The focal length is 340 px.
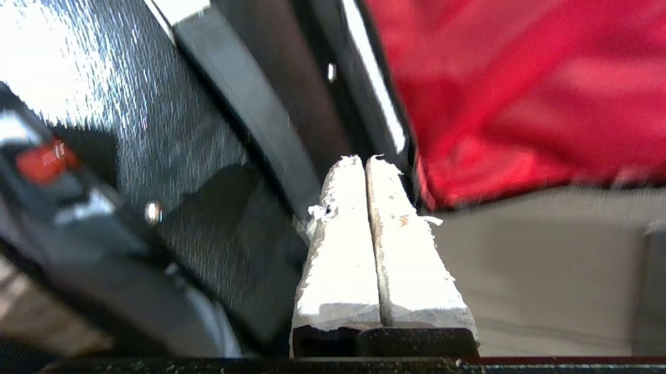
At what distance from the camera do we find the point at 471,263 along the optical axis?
1.420 feet

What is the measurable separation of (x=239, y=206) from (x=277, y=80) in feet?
0.299

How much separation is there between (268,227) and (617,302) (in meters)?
0.334

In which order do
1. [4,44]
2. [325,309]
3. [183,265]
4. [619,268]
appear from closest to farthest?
[325,309] < [4,44] < [183,265] < [619,268]

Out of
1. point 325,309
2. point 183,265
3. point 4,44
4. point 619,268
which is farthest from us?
point 619,268

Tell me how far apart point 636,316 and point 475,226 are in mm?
161

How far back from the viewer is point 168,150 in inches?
7.47

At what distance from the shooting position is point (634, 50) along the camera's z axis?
0.622 feet

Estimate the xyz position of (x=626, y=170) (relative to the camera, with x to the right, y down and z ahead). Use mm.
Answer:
(203, -12, 231)

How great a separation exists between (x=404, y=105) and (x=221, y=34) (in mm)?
152

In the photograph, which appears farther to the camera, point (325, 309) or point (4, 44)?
point (4, 44)

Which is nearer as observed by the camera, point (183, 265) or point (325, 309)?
point (325, 309)

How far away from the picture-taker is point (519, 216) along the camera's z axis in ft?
1.115

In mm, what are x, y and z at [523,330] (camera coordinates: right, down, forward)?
(245, 186, 433)

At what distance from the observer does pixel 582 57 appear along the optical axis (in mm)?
204

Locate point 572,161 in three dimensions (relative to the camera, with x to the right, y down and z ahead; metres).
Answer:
(0.175, -0.020, 0.246)

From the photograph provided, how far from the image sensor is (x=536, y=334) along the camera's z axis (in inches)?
16.45

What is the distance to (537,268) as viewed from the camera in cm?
36.0

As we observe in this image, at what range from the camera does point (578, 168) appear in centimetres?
24.6

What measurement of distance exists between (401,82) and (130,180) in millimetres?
202

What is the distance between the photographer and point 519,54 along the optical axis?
0.220m

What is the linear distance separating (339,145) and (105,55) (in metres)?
0.168

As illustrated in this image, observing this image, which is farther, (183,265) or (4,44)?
(183,265)
